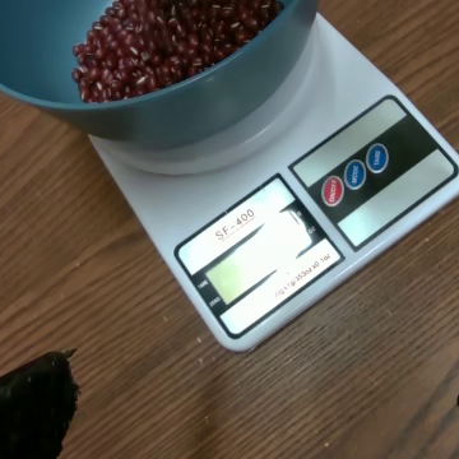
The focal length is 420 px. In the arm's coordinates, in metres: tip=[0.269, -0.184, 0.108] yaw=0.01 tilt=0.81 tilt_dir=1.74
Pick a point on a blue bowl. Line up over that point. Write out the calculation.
Blue bowl: at (15, 36)
Going straight down, the gripper lands at: (312, 378)
Error right in the picture ~ -0.134 m
Error up in the picture ~ 0.153 m
Picture right, in the arm's axes = (cos(yaw), sin(yaw)) = (cos(0.01), sin(0.01)) = (1.000, 0.010)
Picture up, in the arm's axes = (-sin(yaw), cos(yaw)) = (-0.010, 1.000)
Move = error right * picture right + error up * picture up = -0.134 * (1.000, 0.010) + 0.153 * (-0.010, 1.000) = (-0.136, 0.152) m
Target = tip + move = (0.269, -0.184) + (-0.136, 0.152) = (0.133, -0.032) m
Distance to move = sqrt((-0.136)**2 + 0.152**2) = 0.204 m
Lined up to begin with (within 0.02 m)? 0.204 >= 0.02, so no
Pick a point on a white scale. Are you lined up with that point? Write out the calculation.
White scale: at (273, 204)
Going straight down, the gripper lands at: (312, 378)
Error right in the picture ~ -0.017 m
Error up in the picture ~ 0.083 m
Picture right, in the arm's axes = (cos(yaw), sin(yaw)) = (cos(0.01), sin(0.01)) = (1.000, 0.010)
Picture up, in the arm's axes = (-sin(yaw), cos(yaw)) = (-0.010, 1.000)
Move = error right * picture right + error up * picture up = -0.017 * (1.000, 0.010) + 0.083 * (-0.010, 1.000) = (-0.018, 0.083) m
Target = tip + move = (0.269, -0.184) + (-0.018, 0.083) = (0.251, -0.101) m
Distance to move = sqrt((-0.018)**2 + 0.083**2) = 0.085 m
Lined up (within 0.02 m)? 0.085 >= 0.02, so no
